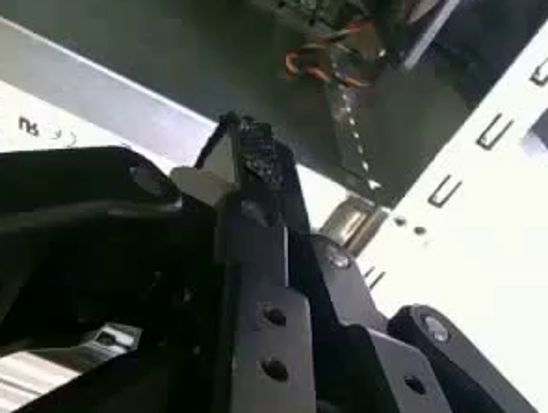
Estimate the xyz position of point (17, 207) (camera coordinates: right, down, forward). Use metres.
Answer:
(-0.032, 0.000, 0.089)

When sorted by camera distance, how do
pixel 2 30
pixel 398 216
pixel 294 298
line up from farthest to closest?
1. pixel 398 216
2. pixel 2 30
3. pixel 294 298

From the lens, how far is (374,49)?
0.998 feet

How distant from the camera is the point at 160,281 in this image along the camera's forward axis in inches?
4.39

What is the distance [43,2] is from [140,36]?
0.034m

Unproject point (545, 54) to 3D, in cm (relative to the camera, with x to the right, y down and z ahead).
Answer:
(7.0, -3.9, 19.4)

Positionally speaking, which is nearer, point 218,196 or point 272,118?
point 218,196

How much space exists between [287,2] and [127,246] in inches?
10.31

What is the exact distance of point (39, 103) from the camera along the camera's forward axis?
8.30 inches

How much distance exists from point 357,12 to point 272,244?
229 millimetres

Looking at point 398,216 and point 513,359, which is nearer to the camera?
point 398,216

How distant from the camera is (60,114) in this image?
213 millimetres

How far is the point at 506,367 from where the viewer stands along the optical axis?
495 mm

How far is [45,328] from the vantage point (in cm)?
9.9

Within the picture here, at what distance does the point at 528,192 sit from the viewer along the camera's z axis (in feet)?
1.383

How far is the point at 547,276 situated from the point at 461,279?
5.2 centimetres

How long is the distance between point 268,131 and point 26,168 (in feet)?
0.225

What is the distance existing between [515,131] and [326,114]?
0.083 meters

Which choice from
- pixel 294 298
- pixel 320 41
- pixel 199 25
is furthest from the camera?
pixel 320 41

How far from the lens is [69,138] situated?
21.7 centimetres

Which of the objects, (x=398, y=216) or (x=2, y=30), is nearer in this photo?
(x=2, y=30)

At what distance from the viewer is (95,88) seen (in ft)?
0.687

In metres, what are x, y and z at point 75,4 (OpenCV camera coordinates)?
(-0.064, -0.065, 0.230)
